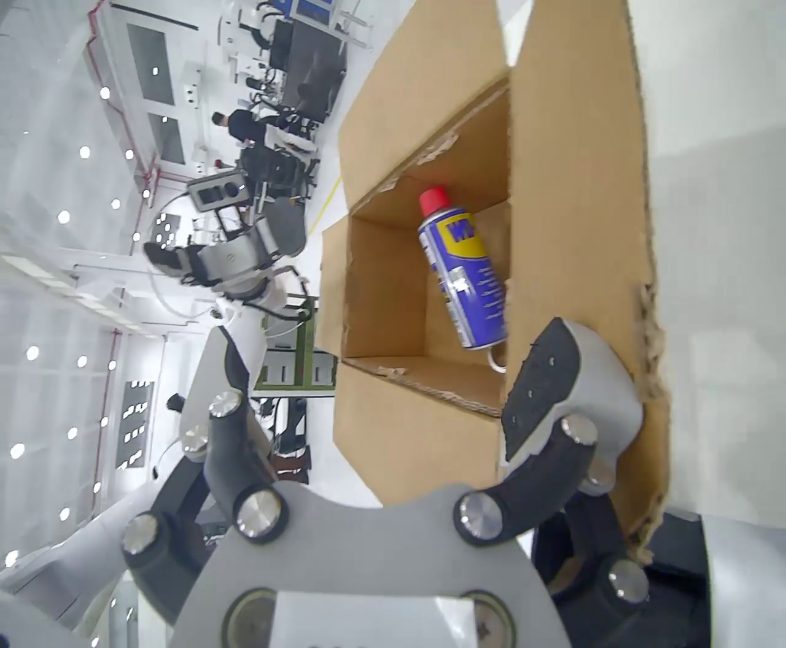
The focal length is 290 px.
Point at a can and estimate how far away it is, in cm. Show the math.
Position in the image: (463, 277)
Endpoints: (430, 188), (494, 345)
Size in the image = √((494 - 430)² + (345 - 188)²) = 170 px
True size ≈ 19.6 cm
Depth = focal length × true size / size in the image = 290 × 19.6 / 170 = 33.4 cm
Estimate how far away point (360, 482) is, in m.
2.085
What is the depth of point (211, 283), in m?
0.314
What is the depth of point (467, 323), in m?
0.328
